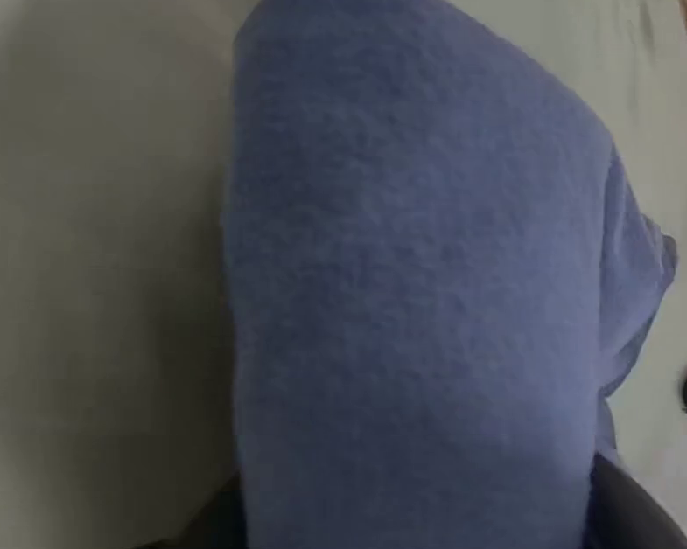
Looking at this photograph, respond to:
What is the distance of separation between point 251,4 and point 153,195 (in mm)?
48

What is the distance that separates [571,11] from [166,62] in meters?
0.231

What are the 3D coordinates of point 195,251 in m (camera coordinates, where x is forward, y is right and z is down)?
(0.095, -0.029, -0.004)

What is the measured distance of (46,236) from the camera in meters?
0.076

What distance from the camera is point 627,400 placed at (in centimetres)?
31.9

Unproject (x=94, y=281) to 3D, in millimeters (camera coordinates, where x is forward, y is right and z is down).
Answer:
(82, -44, 2)

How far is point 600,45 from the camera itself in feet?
0.838

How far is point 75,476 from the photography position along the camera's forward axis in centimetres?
7.8

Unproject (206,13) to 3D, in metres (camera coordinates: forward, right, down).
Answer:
(0.092, -0.030, -0.053)

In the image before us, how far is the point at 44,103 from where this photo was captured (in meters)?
0.073

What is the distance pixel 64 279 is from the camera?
78mm

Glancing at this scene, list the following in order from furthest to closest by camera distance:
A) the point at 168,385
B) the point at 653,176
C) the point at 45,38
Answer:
the point at 653,176
the point at 168,385
the point at 45,38

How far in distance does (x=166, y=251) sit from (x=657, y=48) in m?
0.506

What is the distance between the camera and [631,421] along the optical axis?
1.078ft

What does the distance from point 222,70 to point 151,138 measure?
2.2 centimetres

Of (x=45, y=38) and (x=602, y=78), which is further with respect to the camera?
(x=602, y=78)

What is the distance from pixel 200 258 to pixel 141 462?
0.136ft

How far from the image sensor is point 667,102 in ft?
1.351

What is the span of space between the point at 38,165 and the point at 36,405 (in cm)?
3.9

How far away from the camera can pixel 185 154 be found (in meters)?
0.092

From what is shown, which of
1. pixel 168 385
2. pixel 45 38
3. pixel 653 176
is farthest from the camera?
pixel 653 176

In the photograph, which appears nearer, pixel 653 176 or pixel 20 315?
pixel 20 315

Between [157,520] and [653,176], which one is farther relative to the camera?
[653,176]
